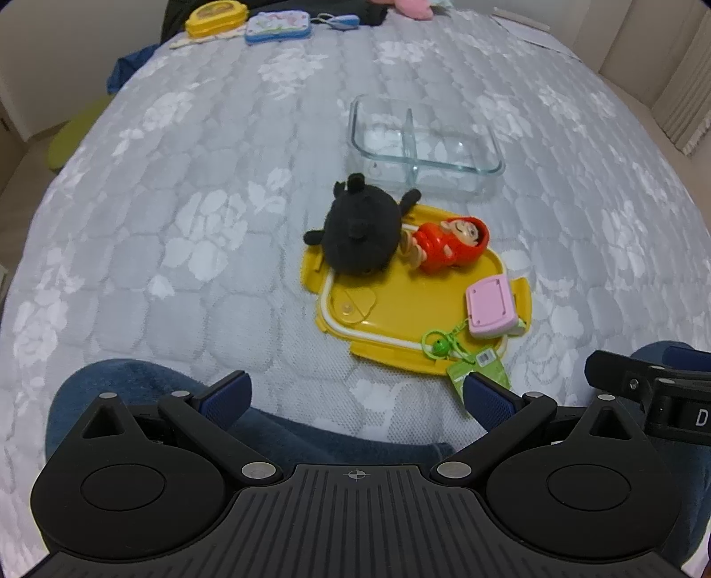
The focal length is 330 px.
Is the surface at (443, 115) out past 70 centimetres from the camera? (Y/N)
N
Is the surface at (630, 307) out past 70 centimetres from the camera? (Y/N)
N
Is the surface at (534, 205) out past 20 centimetres from the camera? (Y/N)
Y
